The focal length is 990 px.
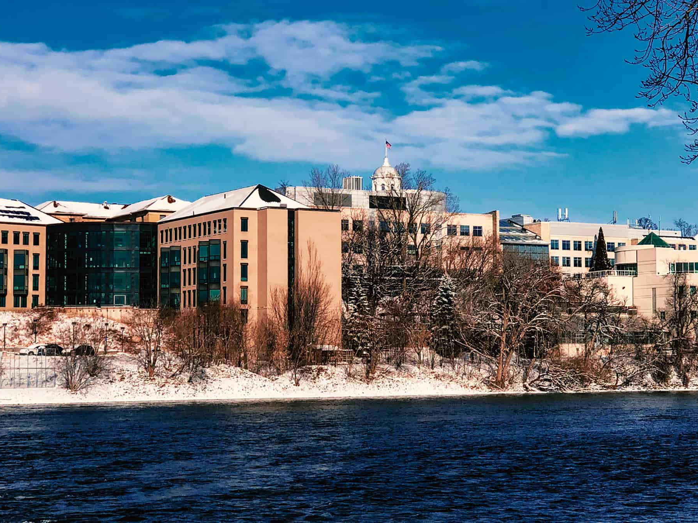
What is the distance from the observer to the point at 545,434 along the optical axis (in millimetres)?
62516

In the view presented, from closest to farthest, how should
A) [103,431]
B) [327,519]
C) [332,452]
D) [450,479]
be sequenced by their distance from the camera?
1. [327,519]
2. [450,479]
3. [332,452]
4. [103,431]

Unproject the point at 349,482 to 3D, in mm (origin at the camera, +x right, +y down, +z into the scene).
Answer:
(31, 9643, 43415)

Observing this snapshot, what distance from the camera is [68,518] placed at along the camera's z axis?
34517 mm

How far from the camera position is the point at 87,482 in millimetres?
42999

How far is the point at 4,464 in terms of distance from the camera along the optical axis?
4840 centimetres

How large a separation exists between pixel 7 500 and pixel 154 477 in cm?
751

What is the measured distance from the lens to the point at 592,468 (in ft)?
156

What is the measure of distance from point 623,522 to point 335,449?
77.8 ft

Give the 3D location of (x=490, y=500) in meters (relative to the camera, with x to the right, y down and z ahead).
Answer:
(5.53, 9.35, 38.58)

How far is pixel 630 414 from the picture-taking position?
76611 millimetres

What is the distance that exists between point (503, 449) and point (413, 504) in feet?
61.4

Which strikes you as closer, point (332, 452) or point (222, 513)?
point (222, 513)

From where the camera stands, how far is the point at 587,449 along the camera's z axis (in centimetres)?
5506

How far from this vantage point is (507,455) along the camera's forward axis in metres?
52.5

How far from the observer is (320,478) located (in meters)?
44.3

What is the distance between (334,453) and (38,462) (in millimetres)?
14898

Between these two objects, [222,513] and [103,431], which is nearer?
[222,513]

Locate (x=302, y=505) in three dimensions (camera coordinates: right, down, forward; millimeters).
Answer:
(-1724, 9130, 37205)

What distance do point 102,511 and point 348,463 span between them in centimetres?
1626

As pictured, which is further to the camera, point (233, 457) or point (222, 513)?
point (233, 457)

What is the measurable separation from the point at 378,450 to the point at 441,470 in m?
7.88

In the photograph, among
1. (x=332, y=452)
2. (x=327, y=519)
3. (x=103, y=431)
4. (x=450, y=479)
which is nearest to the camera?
(x=327, y=519)
